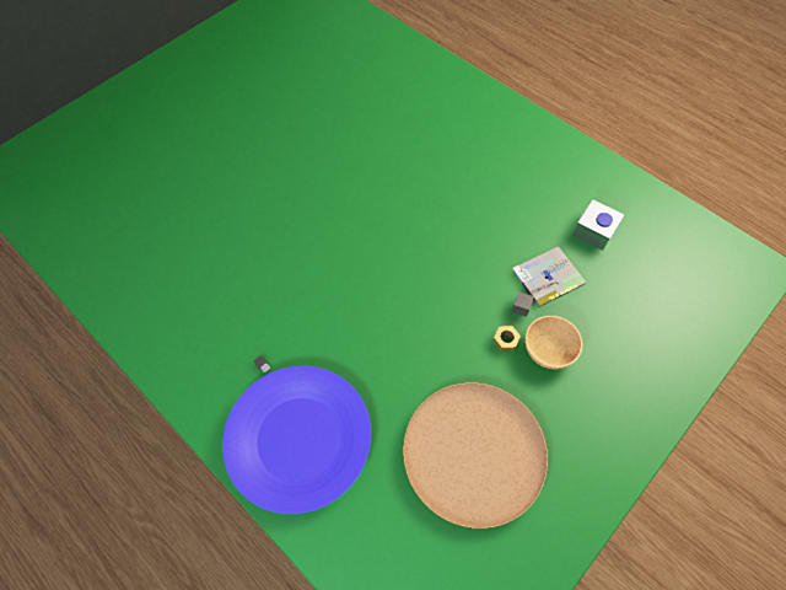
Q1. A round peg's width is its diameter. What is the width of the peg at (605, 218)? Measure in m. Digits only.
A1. 0.031

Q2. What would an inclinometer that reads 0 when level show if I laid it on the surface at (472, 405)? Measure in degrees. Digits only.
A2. 4

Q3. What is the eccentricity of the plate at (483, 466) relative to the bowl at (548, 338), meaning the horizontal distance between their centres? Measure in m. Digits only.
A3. 0.226

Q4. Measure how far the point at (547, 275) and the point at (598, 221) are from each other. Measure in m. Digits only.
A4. 0.137

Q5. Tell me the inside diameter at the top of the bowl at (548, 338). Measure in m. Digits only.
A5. 0.088

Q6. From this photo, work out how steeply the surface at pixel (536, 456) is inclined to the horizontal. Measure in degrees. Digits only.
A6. 25

